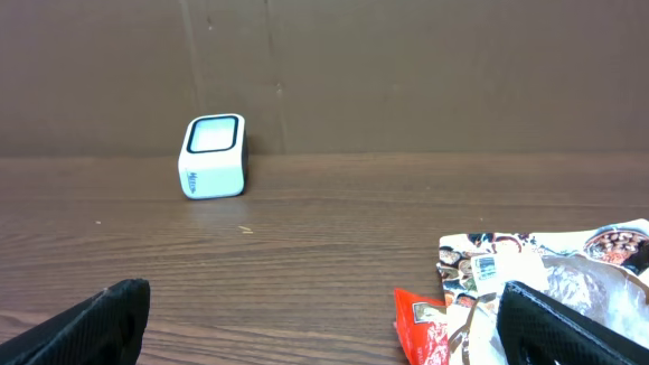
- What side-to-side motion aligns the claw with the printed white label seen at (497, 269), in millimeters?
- right: 133 millimeters
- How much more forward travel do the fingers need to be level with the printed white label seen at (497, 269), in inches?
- 5.8 inches
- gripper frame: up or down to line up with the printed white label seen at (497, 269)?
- down
